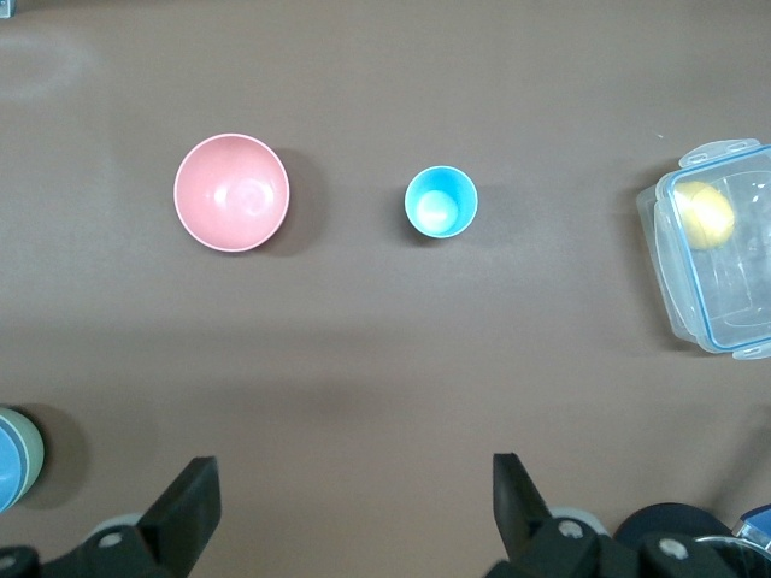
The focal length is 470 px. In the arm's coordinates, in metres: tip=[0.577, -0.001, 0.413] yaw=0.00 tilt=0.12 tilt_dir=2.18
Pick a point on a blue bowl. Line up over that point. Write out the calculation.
Blue bowl: pixel (440, 199)
Where the gripper would land: (399, 332)
Offset right in the picture: about 0.051 m
Offset up in the picture: about 0.162 m
Picture right, in the arm's axes = (cos(yaw), sin(yaw)) = (cos(0.00), sin(0.00)) = (1.000, 0.000)
Picture up, in the arm's axes = (-sin(yaw), cos(yaw)) = (0.000, 1.000)
Move = offset right * picture right + offset up * picture up = 0.051 * (1.000, 0.000) + 0.162 * (0.000, 1.000) = (0.051, 0.162) m
New position = tip + move = (0.577, -0.001) + (0.051, 0.162) = (0.628, 0.161) m
Length of the move = sqrt(0.051^2 + 0.162^2) = 0.170 m
Lined up before moving (within 0.02 m)? 0.170 >= 0.02, so no
